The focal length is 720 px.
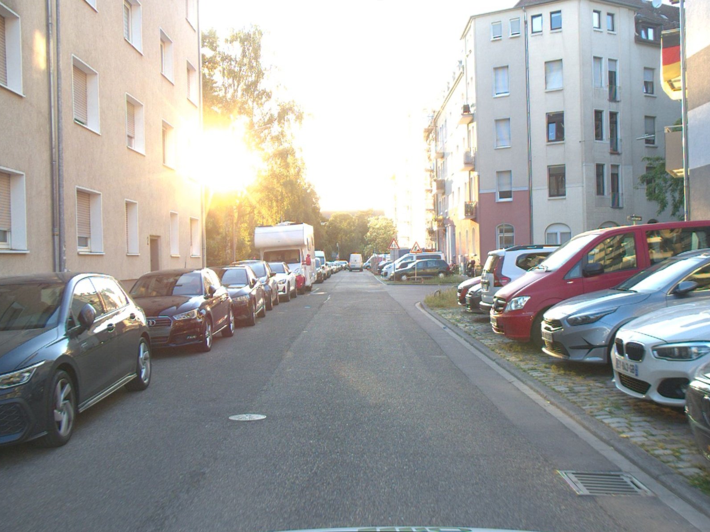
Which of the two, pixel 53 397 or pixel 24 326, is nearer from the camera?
pixel 53 397

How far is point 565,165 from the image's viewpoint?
4738 centimetres

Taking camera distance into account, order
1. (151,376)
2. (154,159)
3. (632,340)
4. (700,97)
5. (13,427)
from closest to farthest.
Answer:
(13,427) → (632,340) → (151,376) → (700,97) → (154,159)

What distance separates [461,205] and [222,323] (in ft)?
131

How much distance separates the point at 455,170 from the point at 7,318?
191ft

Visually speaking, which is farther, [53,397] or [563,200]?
[563,200]

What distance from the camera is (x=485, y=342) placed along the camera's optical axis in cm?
1270

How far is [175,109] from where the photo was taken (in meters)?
27.4

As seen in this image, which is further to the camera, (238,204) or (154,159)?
(238,204)

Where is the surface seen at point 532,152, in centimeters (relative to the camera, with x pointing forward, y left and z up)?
(4856, -1214, 742)

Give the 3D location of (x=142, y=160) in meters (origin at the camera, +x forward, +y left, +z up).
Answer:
(23.01, 6.77, 3.21)

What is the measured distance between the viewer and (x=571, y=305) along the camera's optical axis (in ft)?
30.9

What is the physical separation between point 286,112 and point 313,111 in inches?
185

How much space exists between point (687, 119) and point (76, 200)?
1575cm

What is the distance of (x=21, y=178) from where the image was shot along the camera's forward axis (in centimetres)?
1501

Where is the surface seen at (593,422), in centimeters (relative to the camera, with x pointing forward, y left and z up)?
(668, -224, -140)

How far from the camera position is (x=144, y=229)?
23064mm

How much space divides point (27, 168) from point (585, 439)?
12.9 meters

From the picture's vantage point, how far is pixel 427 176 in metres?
75.8

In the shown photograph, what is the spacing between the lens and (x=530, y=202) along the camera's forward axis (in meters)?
48.8

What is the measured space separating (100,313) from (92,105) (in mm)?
13570

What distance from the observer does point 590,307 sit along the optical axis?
9088mm

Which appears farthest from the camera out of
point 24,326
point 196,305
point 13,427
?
point 196,305
